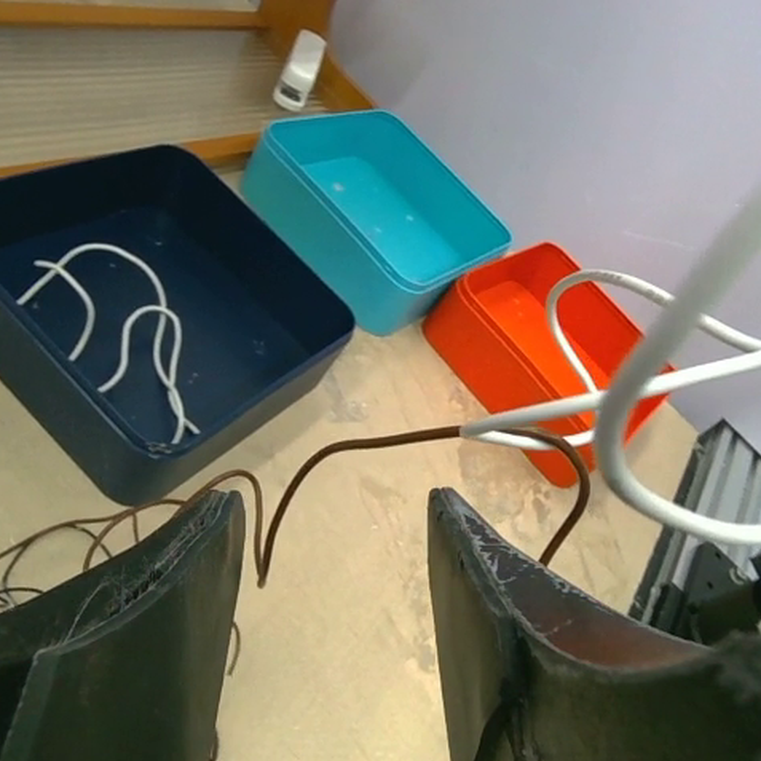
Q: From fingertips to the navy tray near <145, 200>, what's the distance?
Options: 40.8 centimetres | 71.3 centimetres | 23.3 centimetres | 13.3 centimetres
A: 40.8 centimetres
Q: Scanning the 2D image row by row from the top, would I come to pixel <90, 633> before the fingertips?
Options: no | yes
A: no
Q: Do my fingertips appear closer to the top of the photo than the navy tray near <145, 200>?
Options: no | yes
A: no
